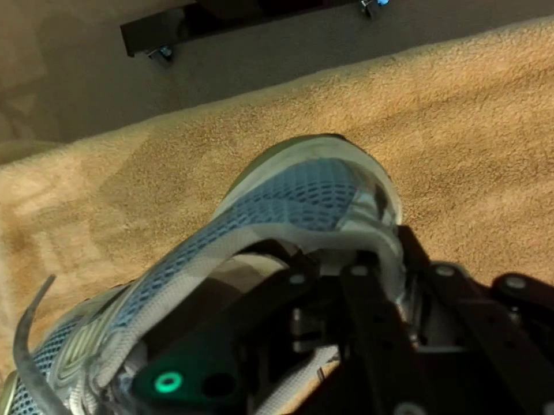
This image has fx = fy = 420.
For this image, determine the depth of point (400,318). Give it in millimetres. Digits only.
96
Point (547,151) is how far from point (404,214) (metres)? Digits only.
0.135
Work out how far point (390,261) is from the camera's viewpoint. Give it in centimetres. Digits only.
14.1
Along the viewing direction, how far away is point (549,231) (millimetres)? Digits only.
373
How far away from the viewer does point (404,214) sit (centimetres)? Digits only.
38.3
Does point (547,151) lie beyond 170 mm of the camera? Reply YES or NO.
YES.
